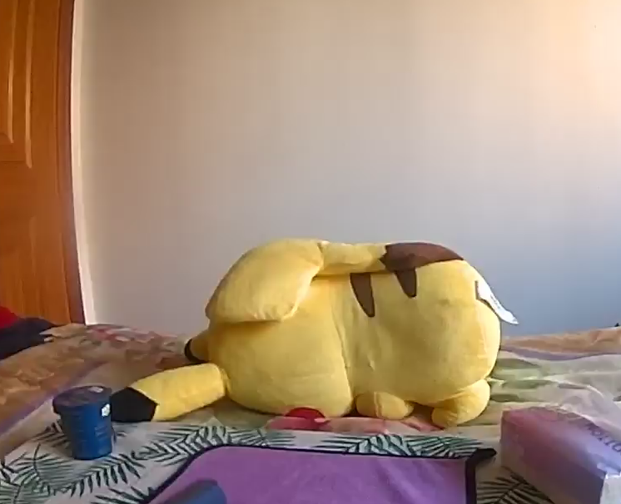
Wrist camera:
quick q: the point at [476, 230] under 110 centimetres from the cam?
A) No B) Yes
A
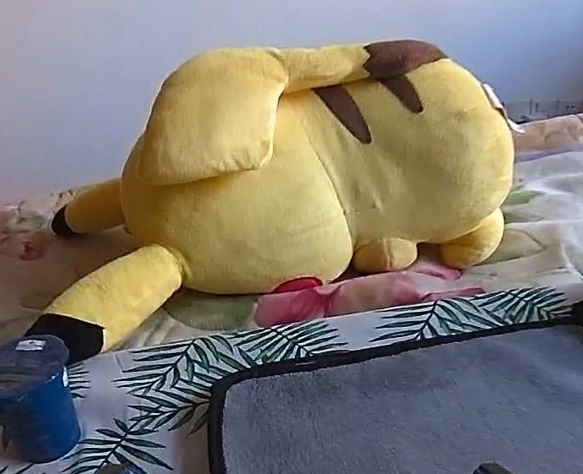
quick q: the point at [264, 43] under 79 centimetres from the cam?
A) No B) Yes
A
